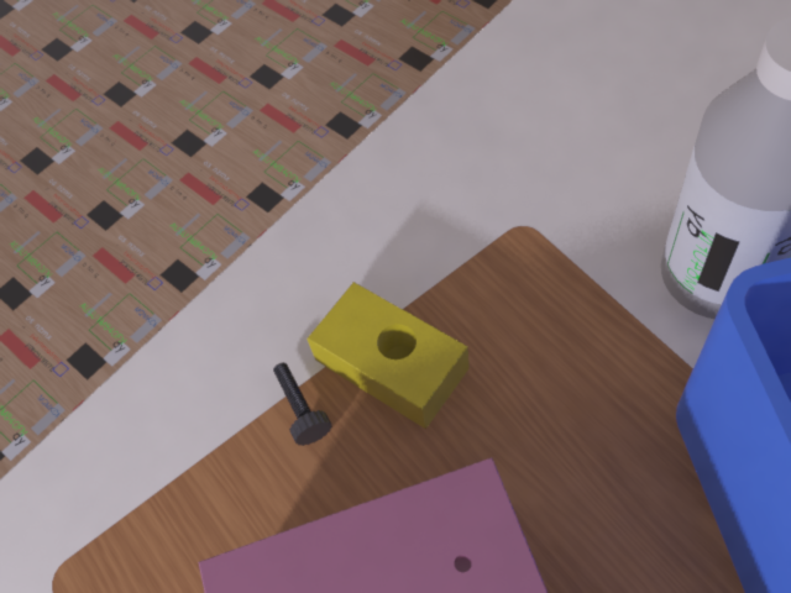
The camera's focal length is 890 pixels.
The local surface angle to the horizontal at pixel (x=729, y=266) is 90°.
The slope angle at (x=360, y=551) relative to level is 0°.
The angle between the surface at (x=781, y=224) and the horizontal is 90°.
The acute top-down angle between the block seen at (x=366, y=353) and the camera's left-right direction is 35°.
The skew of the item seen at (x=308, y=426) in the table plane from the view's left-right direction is 63°.
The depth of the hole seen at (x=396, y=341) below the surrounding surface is 1 inch.
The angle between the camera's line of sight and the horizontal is 59°.
